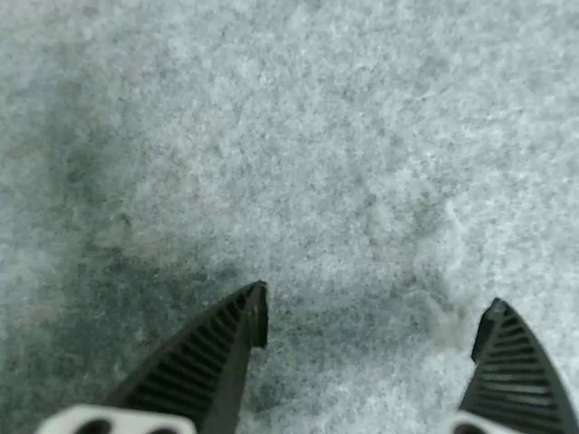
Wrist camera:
depth at pixel column 496, row 127:
0.14 metres
pixel column 451, row 203 distance from lens:
0.14 metres
Euclidean distance pixel column 256, row 38 to pixel column 451, row 203:
0.09 metres
pixel column 27, row 117 range from camera:
0.15 metres
